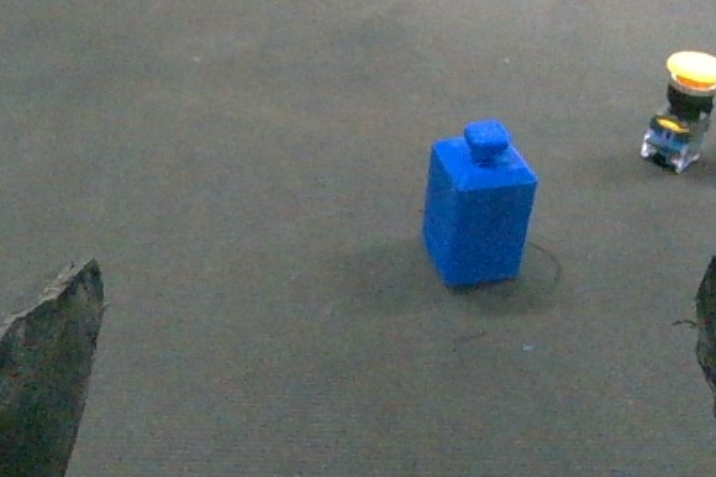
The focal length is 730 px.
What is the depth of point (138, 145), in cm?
53.3
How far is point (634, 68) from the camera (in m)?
0.662
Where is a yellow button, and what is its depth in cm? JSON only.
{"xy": [699, 70], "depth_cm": 47.7}
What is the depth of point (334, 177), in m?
0.500
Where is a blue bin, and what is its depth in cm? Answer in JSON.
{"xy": [481, 181], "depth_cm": 37.8}
